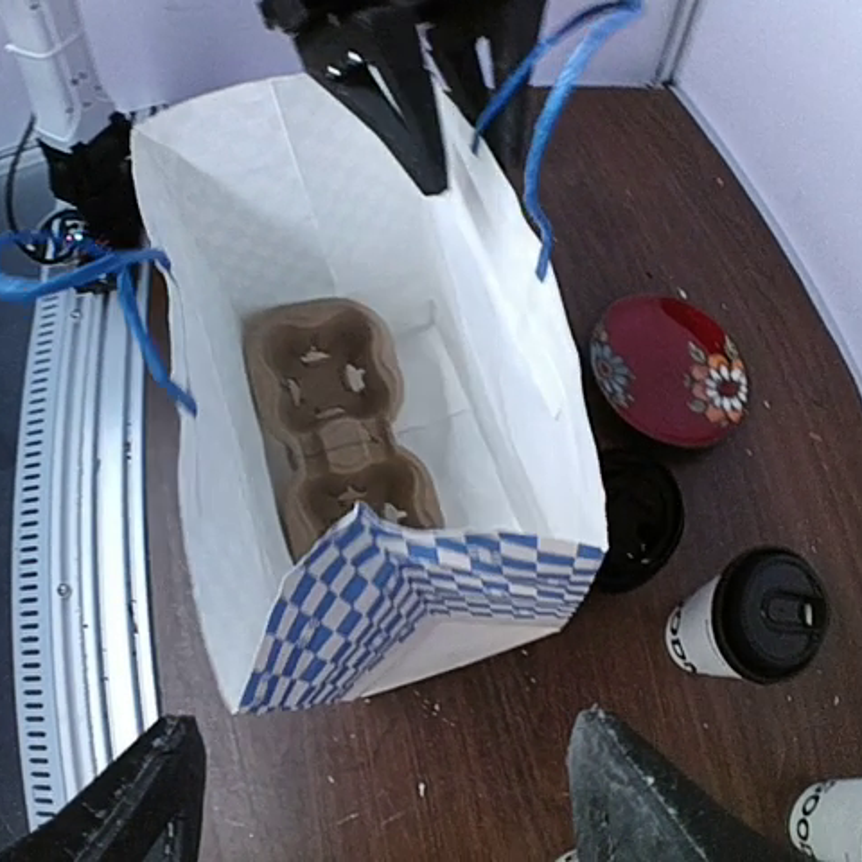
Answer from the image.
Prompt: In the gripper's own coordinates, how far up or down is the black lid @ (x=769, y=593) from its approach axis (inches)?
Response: 5.1 down

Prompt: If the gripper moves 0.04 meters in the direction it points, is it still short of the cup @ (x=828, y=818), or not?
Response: Yes

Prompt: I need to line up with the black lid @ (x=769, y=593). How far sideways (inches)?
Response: 9.4 to the right

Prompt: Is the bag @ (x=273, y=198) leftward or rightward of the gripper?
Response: left

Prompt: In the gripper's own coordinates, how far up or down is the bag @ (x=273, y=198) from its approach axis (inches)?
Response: 2.9 up

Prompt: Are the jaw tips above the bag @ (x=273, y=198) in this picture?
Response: No

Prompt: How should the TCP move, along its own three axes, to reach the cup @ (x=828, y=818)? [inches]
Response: 12.9 to the right; 11.5 down; 3.7 forward

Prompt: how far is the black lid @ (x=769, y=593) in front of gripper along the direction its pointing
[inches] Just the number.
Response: 7.2

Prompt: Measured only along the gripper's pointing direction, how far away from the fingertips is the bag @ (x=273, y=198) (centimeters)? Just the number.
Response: 34.6

